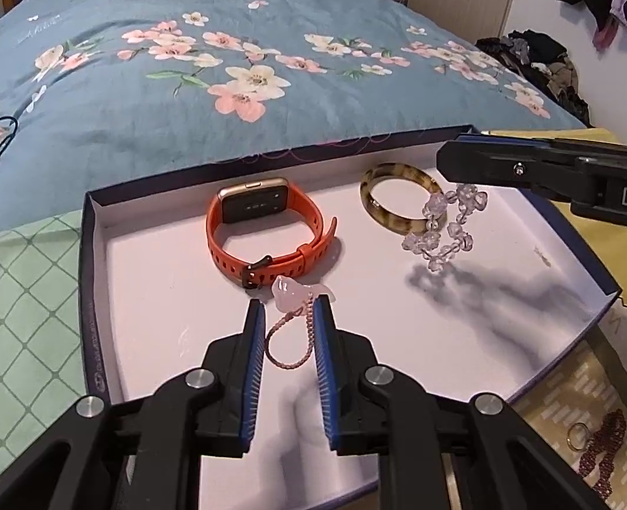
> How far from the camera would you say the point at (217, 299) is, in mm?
182
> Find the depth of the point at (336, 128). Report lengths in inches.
16.6
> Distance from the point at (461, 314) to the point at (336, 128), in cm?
30.1
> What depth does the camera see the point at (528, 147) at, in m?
0.123
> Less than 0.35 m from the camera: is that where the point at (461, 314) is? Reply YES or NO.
YES
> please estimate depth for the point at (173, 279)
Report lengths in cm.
18.5
